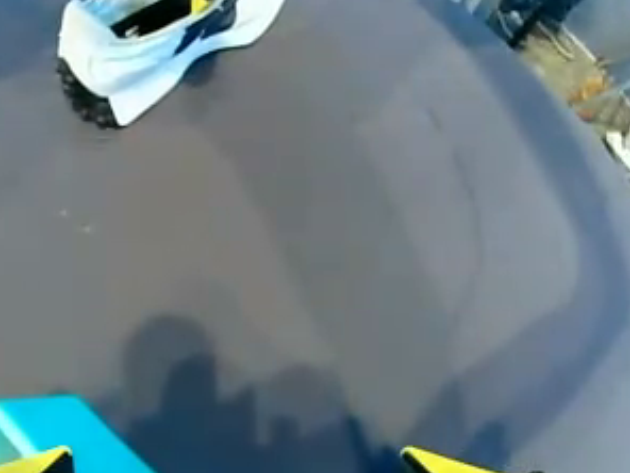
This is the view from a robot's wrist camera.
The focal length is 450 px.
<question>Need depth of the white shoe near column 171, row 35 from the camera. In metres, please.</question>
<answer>0.336</answer>
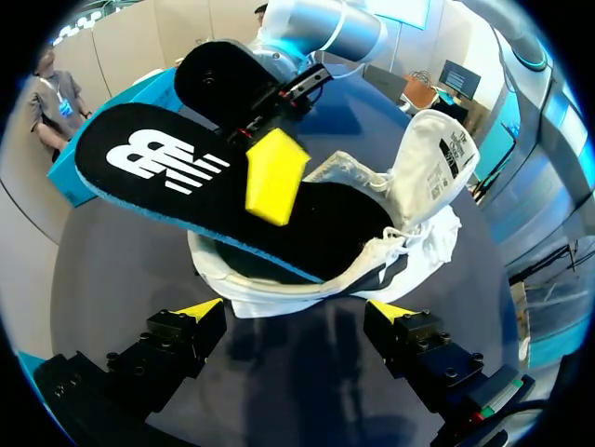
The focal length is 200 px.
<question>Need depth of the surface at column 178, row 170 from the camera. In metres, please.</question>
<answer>0.063</answer>
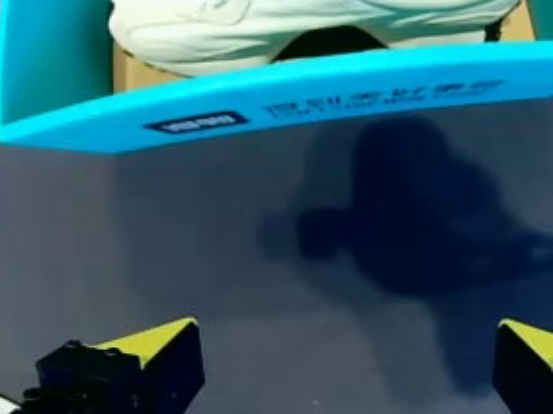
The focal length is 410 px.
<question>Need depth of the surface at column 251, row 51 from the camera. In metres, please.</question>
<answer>0.248</answer>
